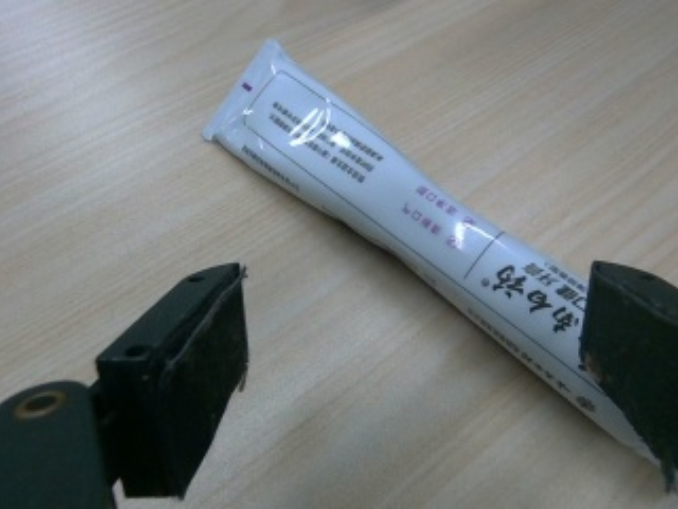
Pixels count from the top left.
Distance of the toothpaste seen at (x=429, y=227) from the lens? Give it in inches. Answer in a sentence.
=> The distance between the lens and the toothpaste seen at (x=429, y=227) is 5 in.
Checking: how far is pixel (x=503, y=469) from my camera right now? Give it in inches. Answer in a sentence.
=> Pixel (x=503, y=469) is at a depth of 5 in.
Looking at this photo, what's the depth of pixel (x=187, y=73)? Give it in inches. Answer in a sentence.
=> Relative to the camera, pixel (x=187, y=73) sits at a depth of 8 in.
How much greater is the camera distance to pixel (x=431, y=287) than to pixel (x=310, y=457)? Give it in inches. Answer in a sentence.
=> Subtracting the depth of pixel (x=310, y=457) from that of pixel (x=431, y=287) gives 1 in.
